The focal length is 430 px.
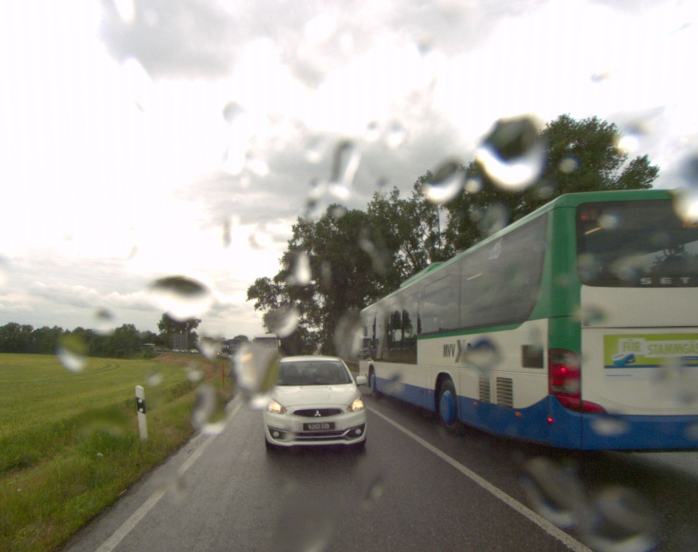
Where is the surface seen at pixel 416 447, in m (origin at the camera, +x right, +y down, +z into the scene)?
(1.13, 2.95, 7.25)

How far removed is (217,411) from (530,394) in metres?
8.89

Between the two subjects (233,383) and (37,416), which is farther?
(233,383)

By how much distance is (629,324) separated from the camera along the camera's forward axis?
12.3ft

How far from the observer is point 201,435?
325 inches

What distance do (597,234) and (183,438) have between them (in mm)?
7220

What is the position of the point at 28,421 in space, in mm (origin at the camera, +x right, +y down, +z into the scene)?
(-10054, 4399, 11879)

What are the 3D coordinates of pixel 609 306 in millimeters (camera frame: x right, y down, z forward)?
(2240, 304, 4120)

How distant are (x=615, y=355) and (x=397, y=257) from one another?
3106 inches

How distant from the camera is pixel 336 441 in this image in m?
6.47

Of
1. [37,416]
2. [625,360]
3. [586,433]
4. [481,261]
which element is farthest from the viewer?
[37,416]

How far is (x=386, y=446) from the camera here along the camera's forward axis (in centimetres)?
729

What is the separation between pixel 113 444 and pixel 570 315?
583 centimetres

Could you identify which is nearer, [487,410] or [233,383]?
[487,410]

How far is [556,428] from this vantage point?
4476mm

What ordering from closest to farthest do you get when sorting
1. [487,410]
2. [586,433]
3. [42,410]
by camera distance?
[586,433], [487,410], [42,410]

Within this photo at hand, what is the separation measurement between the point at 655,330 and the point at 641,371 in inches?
12.7

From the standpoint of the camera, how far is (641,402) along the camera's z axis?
3503 mm

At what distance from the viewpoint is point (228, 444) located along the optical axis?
7453 mm

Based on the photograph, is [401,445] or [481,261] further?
[401,445]

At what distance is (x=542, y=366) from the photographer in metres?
4.79

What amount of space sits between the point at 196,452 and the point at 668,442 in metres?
6.29

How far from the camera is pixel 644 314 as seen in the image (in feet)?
11.8
